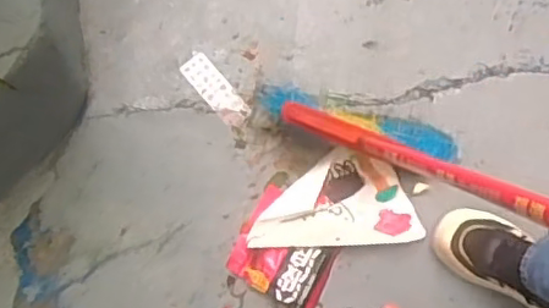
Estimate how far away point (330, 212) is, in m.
1.101
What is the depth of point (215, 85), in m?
1.174
